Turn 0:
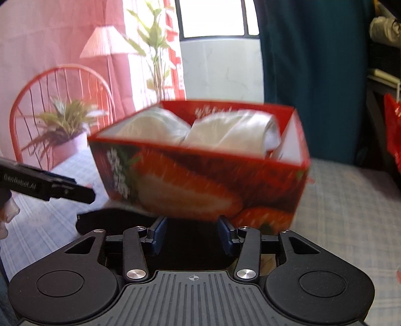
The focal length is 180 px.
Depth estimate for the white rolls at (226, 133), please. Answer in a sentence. Seen from the camera, the white rolls at (226, 133) lies at a depth of 209 millimeters.
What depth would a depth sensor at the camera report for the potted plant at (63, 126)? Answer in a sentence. In this image, the depth of the potted plant at (63, 126) is roughly 485 millimeters.
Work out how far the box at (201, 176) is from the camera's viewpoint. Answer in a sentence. The camera is separated from the box at (201, 176) by 200 millimeters.
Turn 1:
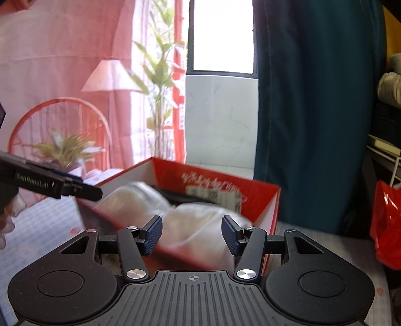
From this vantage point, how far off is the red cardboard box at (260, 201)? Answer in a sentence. From the viewpoint of this photo, the red cardboard box at (260, 201) is 353 millimeters away.
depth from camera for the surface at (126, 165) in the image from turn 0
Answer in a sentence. The z-distance from the camera to the surface at (126, 165) in the image from turn 0 is 250 millimeters.
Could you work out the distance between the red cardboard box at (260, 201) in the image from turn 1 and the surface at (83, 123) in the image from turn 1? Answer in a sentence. Taking depth into account, the red cardboard box at (260, 201) in the image from turn 1 and the surface at (83, 123) in the image from turn 1 are 599 millimeters apart.
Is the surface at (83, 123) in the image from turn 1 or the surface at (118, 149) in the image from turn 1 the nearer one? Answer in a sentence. Between the surface at (83, 123) in the image from turn 1 and the surface at (118, 149) in the image from turn 1, the one more in the foreground is the surface at (83, 123) in the image from turn 1.
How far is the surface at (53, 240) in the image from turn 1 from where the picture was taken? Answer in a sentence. The camera sees the surface at (53, 240) in the image from turn 1 at a depth of 327 millimeters.
